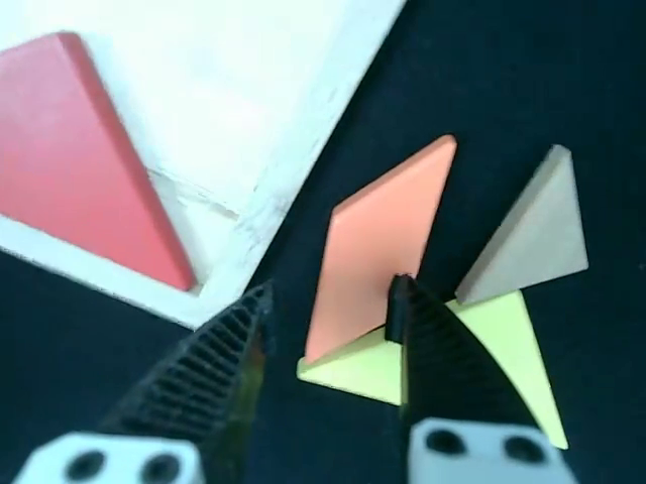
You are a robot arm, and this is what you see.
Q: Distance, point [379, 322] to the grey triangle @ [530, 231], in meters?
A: 0.050 meters.
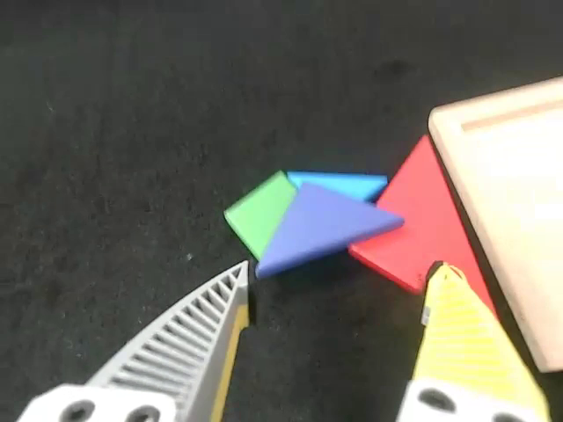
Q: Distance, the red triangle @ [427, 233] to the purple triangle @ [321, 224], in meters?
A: 0.046 meters.
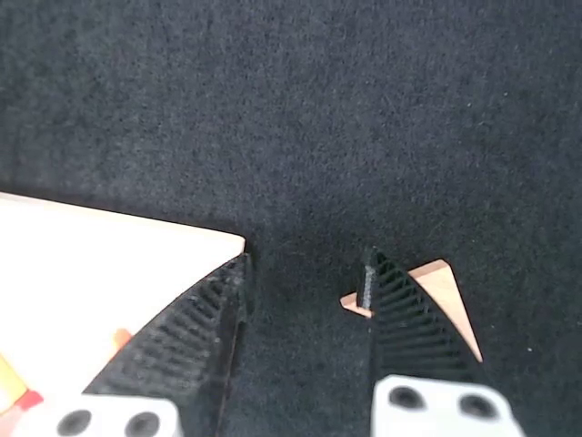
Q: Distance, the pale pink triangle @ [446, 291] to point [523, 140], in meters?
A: 0.054 meters.
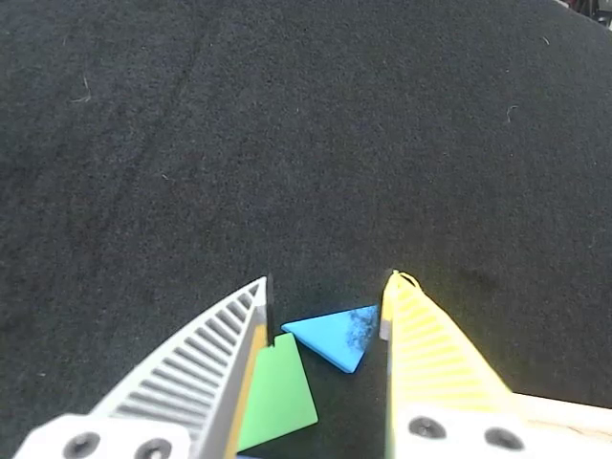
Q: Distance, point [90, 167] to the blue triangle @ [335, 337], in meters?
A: 0.127 meters.
